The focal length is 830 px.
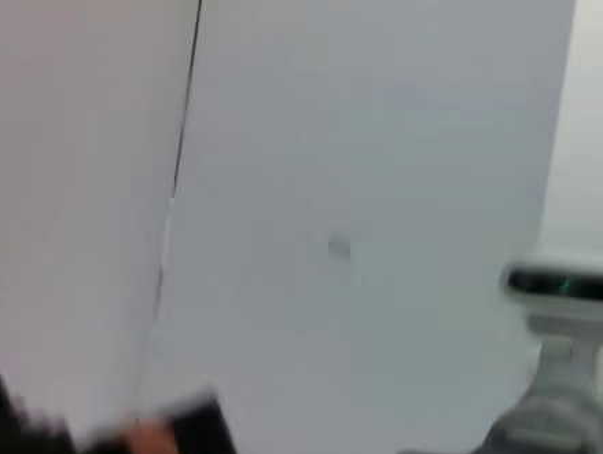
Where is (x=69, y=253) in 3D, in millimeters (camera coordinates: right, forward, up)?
(-202, 743, -24)

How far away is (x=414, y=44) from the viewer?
34.09 inches

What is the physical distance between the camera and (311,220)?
0.91 metres

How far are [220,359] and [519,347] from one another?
0.33 m

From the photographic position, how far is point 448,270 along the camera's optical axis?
86.8 cm

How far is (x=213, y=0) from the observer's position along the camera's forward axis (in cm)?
91.8

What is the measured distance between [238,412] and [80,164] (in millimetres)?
338

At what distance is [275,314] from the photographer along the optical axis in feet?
3.00

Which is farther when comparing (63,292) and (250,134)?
(250,134)

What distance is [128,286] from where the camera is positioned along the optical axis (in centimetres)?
85.5

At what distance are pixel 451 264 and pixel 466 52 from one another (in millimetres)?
217

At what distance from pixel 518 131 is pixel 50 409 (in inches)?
20.57

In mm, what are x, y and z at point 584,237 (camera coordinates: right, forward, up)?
(566, 1657, -20)

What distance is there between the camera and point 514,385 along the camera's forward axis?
2.789 feet

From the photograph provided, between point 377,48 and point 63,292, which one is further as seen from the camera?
point 377,48

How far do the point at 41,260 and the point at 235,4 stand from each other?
36.5 centimetres

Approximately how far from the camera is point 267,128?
91.4 cm

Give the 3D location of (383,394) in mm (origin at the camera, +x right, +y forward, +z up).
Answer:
(88, 882, -178)

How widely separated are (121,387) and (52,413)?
4.90 inches

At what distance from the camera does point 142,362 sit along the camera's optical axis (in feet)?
2.99

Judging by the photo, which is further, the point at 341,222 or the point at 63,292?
the point at 341,222
